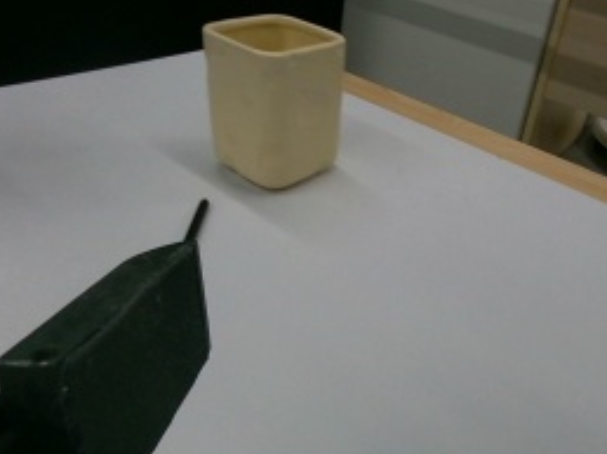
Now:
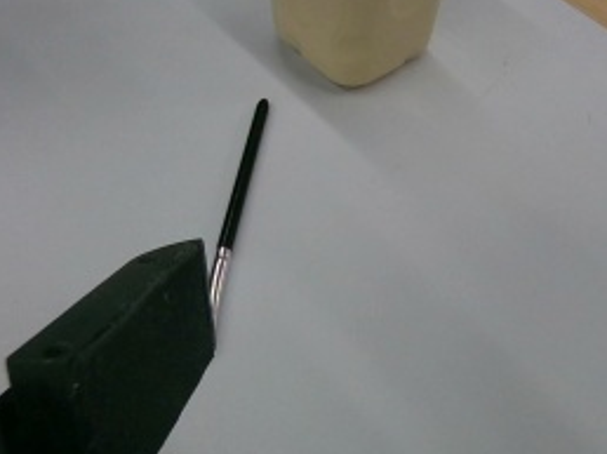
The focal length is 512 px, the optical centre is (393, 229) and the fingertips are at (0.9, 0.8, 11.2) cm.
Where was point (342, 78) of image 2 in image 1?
[267, 182]
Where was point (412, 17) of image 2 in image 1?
[316, 127]
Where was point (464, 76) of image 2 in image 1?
[367, 180]
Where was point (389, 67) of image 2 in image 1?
[304, 173]
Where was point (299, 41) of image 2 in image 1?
[233, 159]
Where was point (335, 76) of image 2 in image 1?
[261, 180]
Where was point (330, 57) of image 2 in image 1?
[256, 165]
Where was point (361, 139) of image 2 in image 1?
[288, 222]
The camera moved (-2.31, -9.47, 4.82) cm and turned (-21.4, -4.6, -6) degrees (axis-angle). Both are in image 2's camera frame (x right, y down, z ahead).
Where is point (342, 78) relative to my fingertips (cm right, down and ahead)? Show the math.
In image 1: (267, 182)
Lens distortion: small
With the camera's turn undone = (267, 182) rotated by (21.4, 4.6, 6) degrees = (315, -38)
Disparity in y = -38 − 78 = -116 px
Pixels from centre = -38 − 229 = -267 px
Depth = (focal length × move down − pixels from centre × move ahead) / disparity = (512 × (-9.47) − (-267) × 4.82) / (-116) = (-4848.64 − (-1286.94)) / (-116) = -3561.7 / (-116) = 30.7 cm
Right of the camera = (x − centre x) × depth / focal length = (342 − 393) × 30.7 / 512 = -3.1 cm
Down from the camera = (y − centre y) × depth / focal length = (78 − 229) × 30.7 / 512 = -9.1 cm
From the fingertips = (right, down, depth) − fingertips = (-3.1, -9.1, 30.7) − (0.9, 0.8, 11.2) = (-4.0, -9.9, 19.5) cm
Would the fingertips close on that exact spot? no
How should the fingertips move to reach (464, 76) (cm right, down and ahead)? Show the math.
In image 1: (367, 180)
Lens distortion: small
With the camera's turn undone = (367, 180) rotated by (21.4, 4.6, 6) degrees = (425, -31)
Disparity in y = -31 − 76 = -107 px
Pixels from centre = -31 − 229 = -260 px
Depth = (focal length × move down − pixels from centre × move ahead) / disparity = (512 × (-9.47) − (-260) × 4.82) / (-107) = (-4848.64 − (-1253.2)) / (-107) = -3595.44 / (-107) = 33.6 cm
Right of the camera = (x − centre x) × depth / focal length = (464 − 393) × 33.6 / 512 = 4.7 cm
Down from the camera = (y − centre y) × depth / focal length = (76 − 229) × 33.6 / 512 = -10.0 cm
From the fingertips = (right, down, depth) − fingertips = (4.7, -10.0, 33.6) − (0.9, 0.8, 11.2) = (3.8, -10.8, 22.4) cm
Would the fingertips close on that exact spot? no
